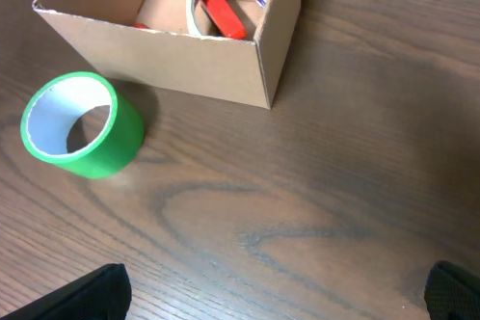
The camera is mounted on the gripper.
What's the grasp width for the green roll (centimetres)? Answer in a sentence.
The real width of the green roll is roughly 10.0 centimeters.

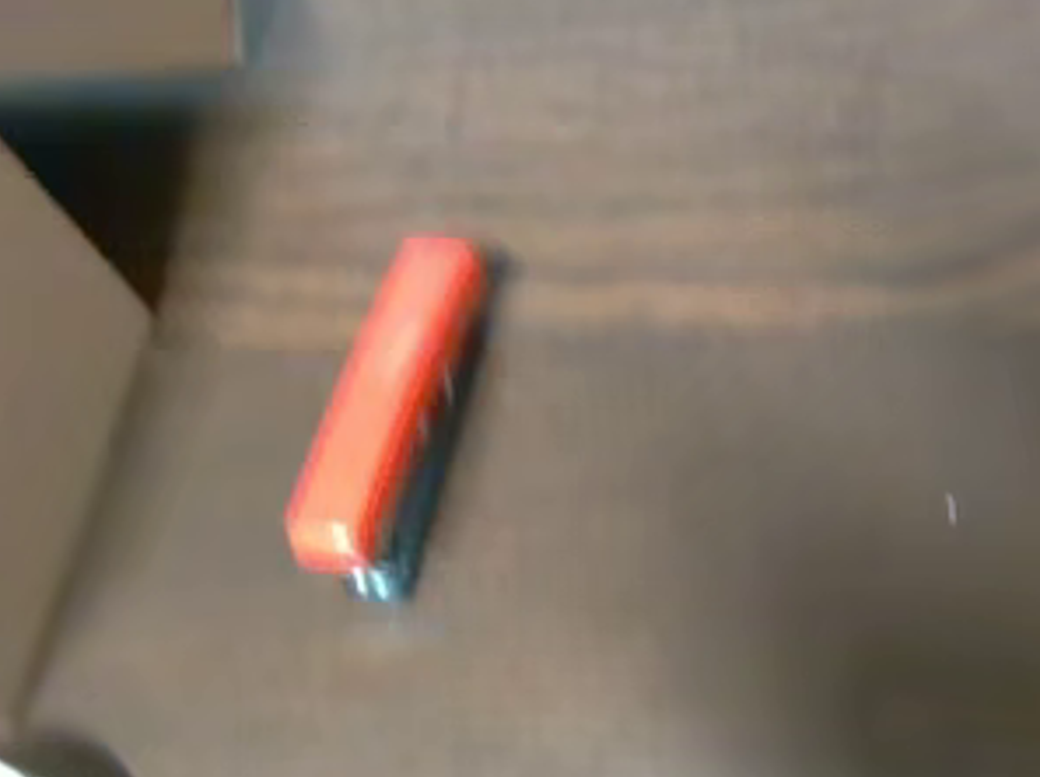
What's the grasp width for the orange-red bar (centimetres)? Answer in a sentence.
The real width of the orange-red bar is roughly 2.4 centimeters.

